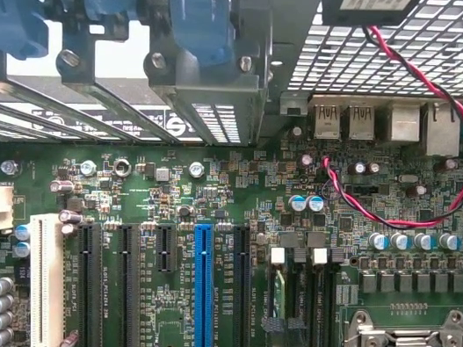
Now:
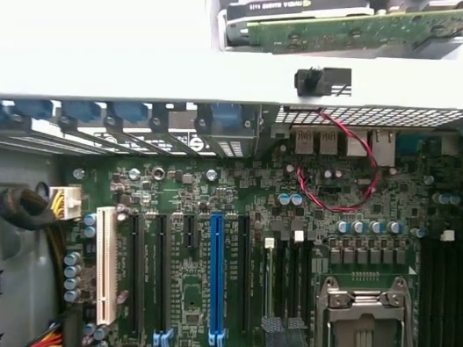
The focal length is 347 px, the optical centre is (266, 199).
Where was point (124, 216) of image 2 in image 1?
[71, 227]
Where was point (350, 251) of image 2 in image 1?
[389, 276]
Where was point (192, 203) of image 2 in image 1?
[170, 208]
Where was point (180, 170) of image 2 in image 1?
[152, 163]
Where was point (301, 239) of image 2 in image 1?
[324, 259]
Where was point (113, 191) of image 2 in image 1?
[57, 191]
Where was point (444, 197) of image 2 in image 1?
out of view
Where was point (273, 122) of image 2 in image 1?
[284, 89]
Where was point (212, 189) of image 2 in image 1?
[197, 189]
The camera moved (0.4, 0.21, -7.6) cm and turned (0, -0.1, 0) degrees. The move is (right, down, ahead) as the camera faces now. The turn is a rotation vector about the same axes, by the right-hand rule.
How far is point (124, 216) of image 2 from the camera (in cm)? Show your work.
In image 1: (71, 227)
Lens distortion: small
Without the rotation = (71, 227) rotated by (0, 0.1, 0) degrees = (72, 227)
Disparity in x = 72 − 124 = -52 px
Pixels from centre = 72 − 266 = -194 px
Depth = (focal length × move right − pixels from centre × move ahead) ÷ disparity = (347 × 0.4 − (-194) × (-7.6)) ÷ (-52) = (138.8 − 1474.4) ÷ (-52) = -1335.6 ÷ (-52) = 25.7 cm
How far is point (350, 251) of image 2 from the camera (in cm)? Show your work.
In image 1: (389, 276)
Lens distortion: small
Without the rotation = (389, 276) rotated by (0, 0.1, 0) degrees = (390, 276)
Disparity in x = 390 − 350 = 40 px
Pixels from centre = 390 − 266 = 124 px
Depth = (focal length × move right − pixels from centre × move ahead) ÷ disparity = (347 × 0.4 − 124 × (-7.6)) ÷ 40 = (138.8 − (-942.4)) ÷ 40 = 1081.2 ÷ 40 = 27.0 cm
